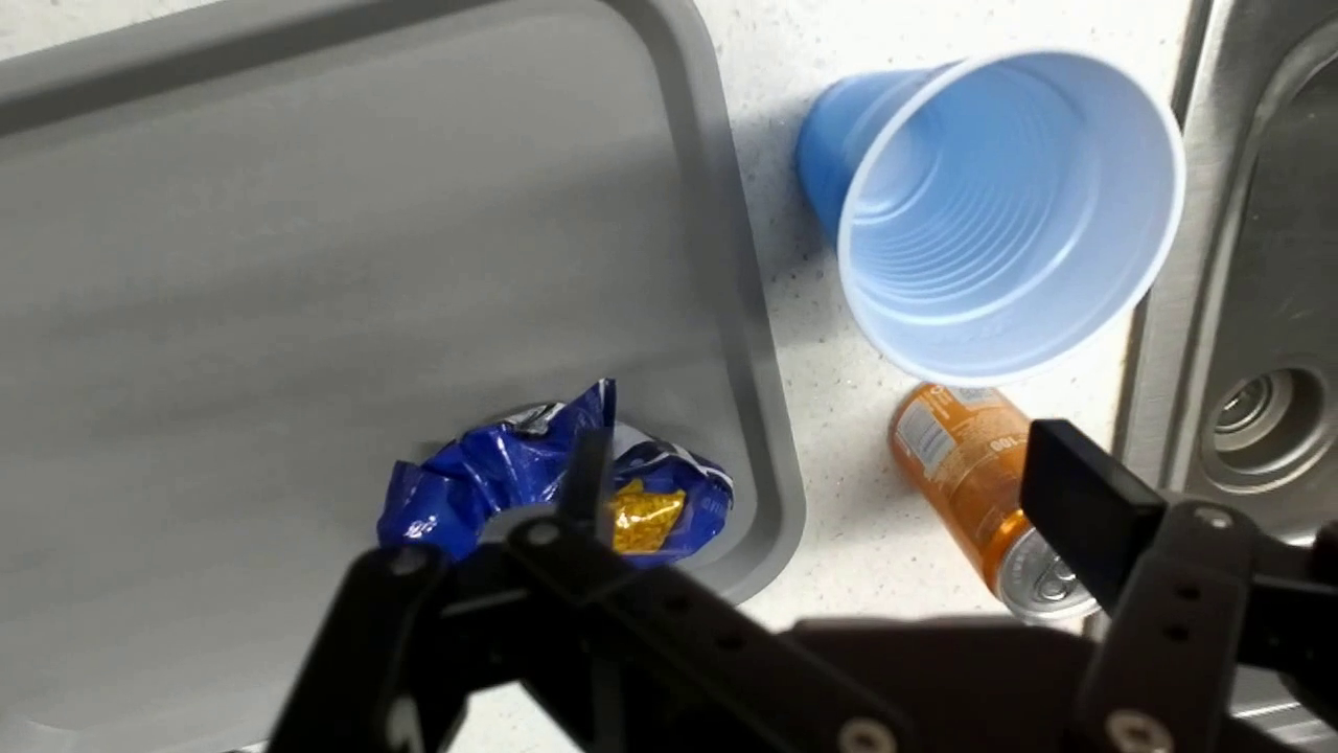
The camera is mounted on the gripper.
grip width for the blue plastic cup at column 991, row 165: 94 millimeters
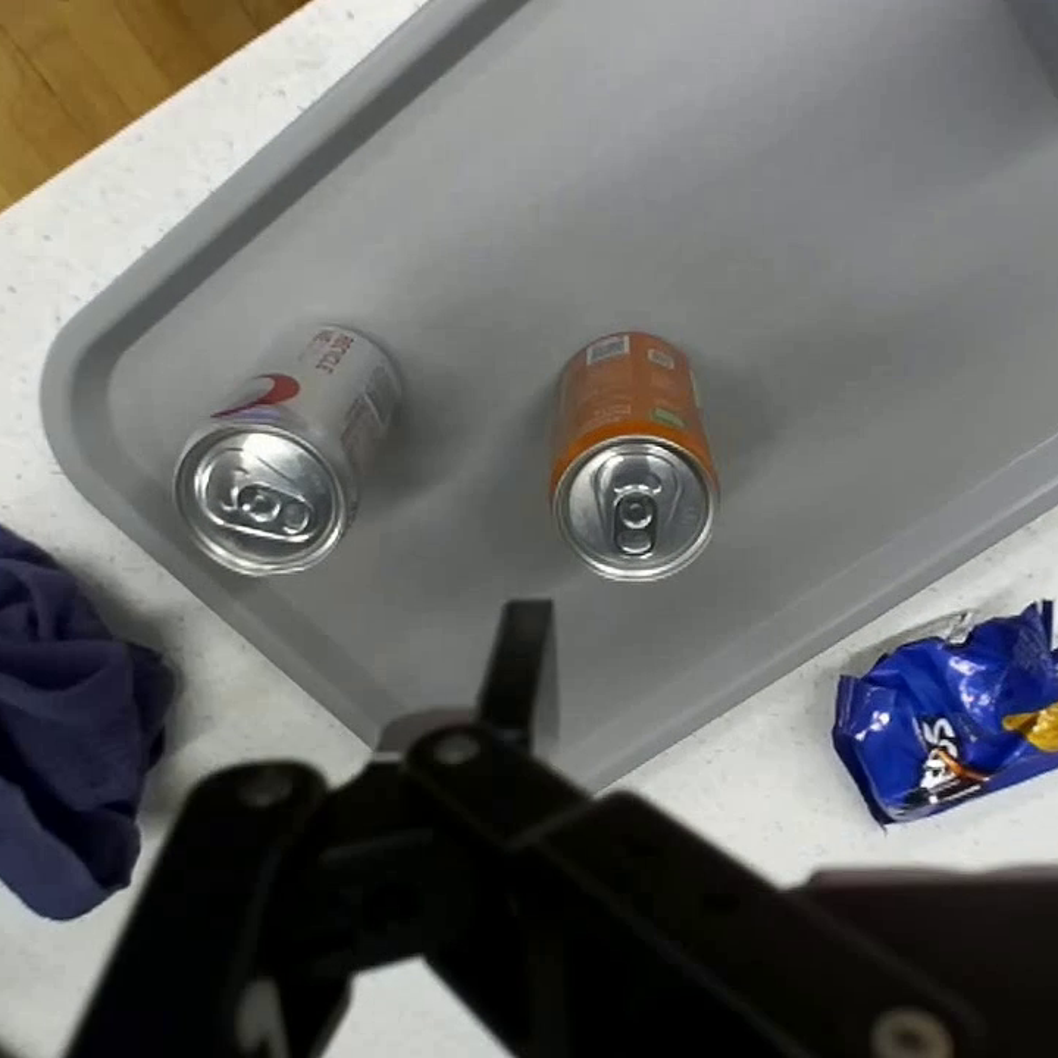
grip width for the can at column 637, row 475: 50 millimeters
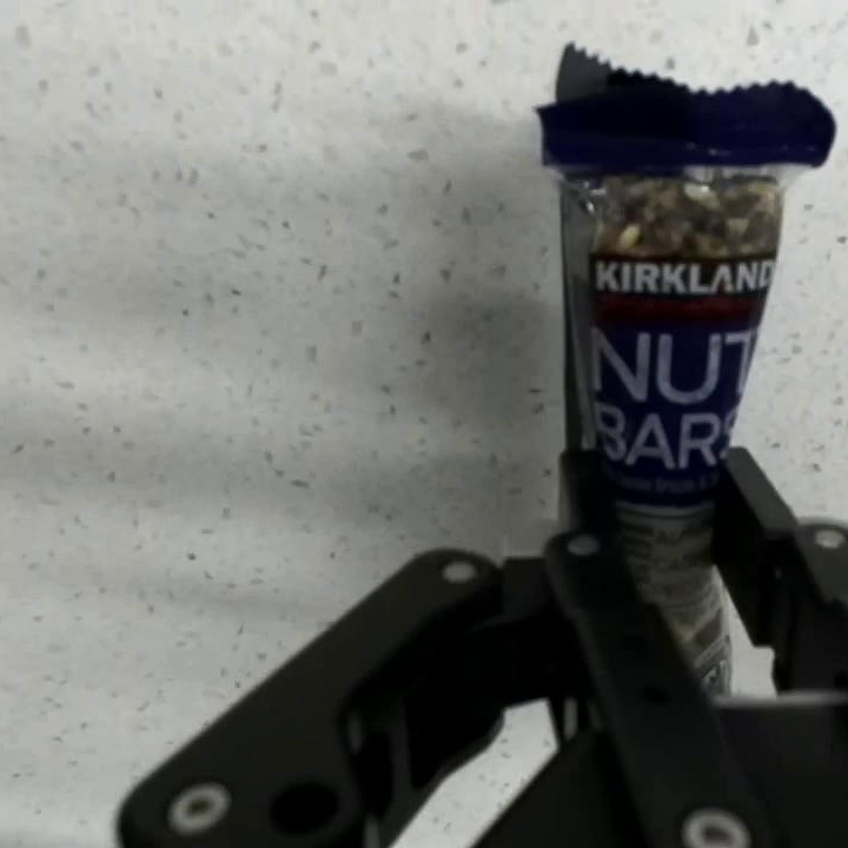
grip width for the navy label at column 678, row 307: 25 millimeters
